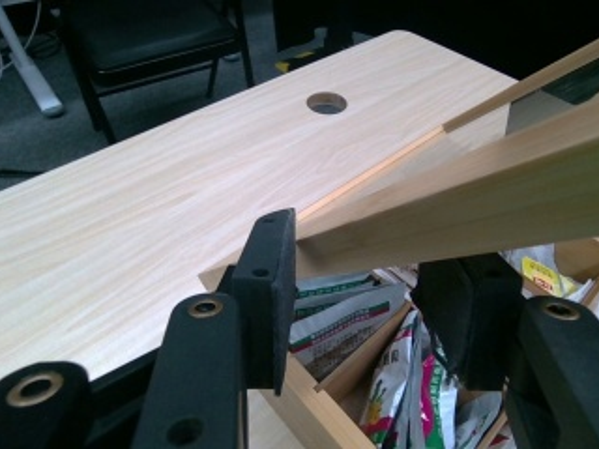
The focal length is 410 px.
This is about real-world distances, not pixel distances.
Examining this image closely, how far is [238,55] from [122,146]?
1465 mm

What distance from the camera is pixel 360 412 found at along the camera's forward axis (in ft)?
0.782

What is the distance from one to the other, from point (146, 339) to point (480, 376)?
0.865ft

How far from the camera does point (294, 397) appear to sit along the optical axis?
19.9 centimetres

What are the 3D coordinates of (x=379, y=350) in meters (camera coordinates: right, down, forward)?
(0.046, 0.072, 0.228)

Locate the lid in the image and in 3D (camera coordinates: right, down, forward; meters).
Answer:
(536, 176), at (0.031, -0.006, 0.051)

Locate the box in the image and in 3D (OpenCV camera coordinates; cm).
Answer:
(304, 412), at (0.3, 9.3, 20.1)

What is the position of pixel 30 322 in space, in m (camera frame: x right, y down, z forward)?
(-0.191, 0.070, 0.301)

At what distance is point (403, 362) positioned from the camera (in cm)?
20.6

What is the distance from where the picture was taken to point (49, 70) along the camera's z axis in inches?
67.89

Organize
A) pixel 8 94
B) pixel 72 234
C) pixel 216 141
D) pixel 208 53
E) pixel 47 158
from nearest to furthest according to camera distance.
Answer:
pixel 72 234 → pixel 216 141 → pixel 208 53 → pixel 47 158 → pixel 8 94

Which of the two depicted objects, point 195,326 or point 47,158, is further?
point 47,158

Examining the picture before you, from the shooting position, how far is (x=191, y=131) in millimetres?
452

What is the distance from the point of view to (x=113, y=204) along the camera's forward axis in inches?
14.94

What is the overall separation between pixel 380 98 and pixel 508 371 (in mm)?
473

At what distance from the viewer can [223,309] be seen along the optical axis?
0.071 m

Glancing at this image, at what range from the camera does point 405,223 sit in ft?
0.258

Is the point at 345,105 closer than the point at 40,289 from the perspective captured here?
No
